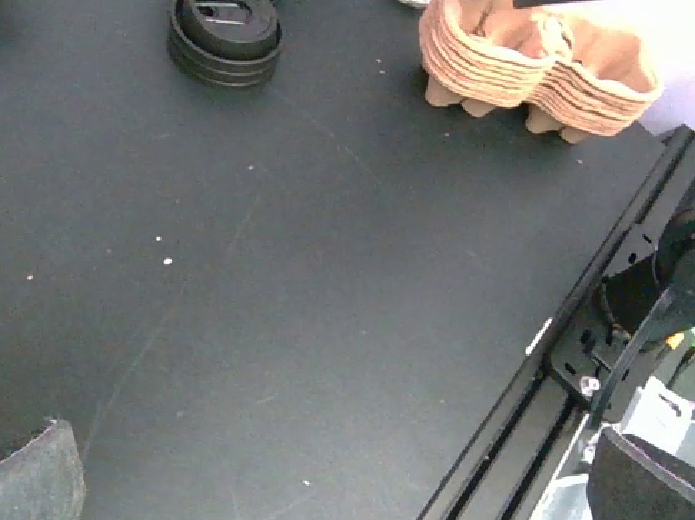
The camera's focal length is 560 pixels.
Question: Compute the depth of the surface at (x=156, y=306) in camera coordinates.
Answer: 342mm

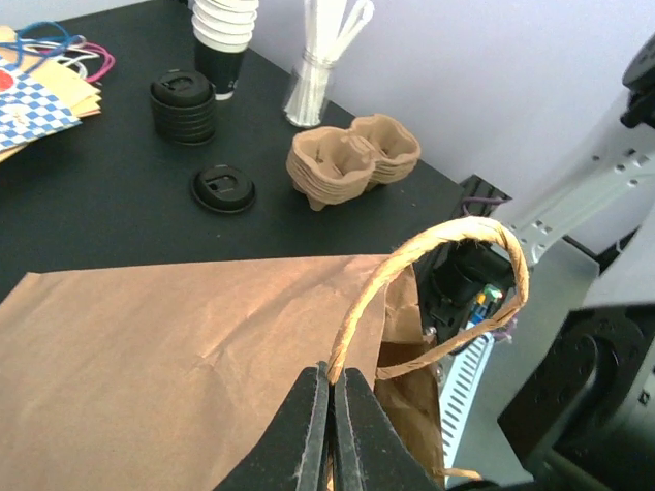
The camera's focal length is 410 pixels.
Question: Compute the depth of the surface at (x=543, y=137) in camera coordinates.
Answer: 693mm

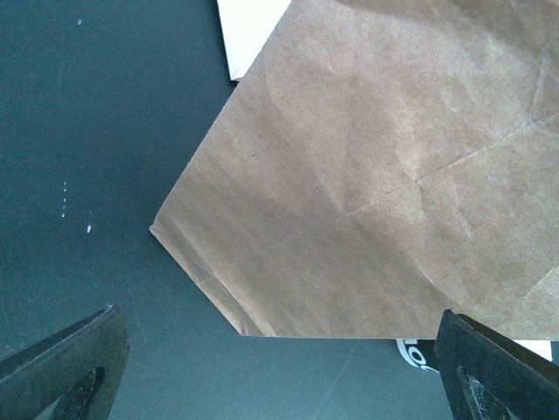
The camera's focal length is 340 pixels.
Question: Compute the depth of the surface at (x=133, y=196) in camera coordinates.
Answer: 287mm

